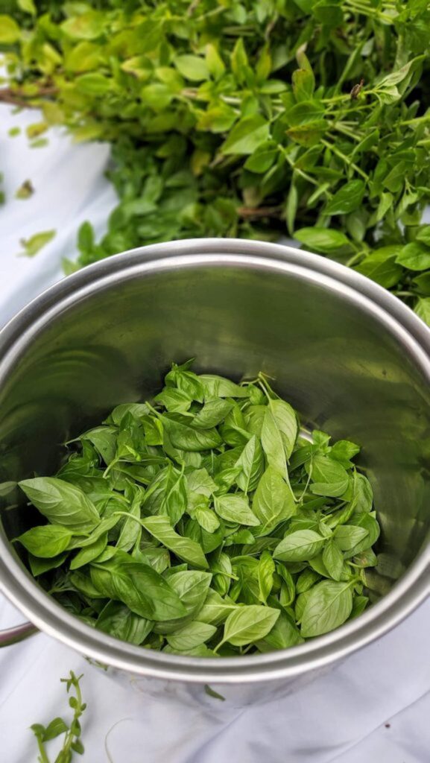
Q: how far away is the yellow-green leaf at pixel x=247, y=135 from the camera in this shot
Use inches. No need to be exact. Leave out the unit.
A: 26
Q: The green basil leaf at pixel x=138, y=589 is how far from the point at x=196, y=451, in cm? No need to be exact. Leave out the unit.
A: 12
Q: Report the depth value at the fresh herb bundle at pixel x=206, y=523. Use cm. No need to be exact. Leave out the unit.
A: 55
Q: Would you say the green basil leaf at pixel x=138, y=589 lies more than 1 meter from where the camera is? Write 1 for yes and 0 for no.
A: 0
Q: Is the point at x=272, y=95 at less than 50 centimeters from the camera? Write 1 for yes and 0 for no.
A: 0
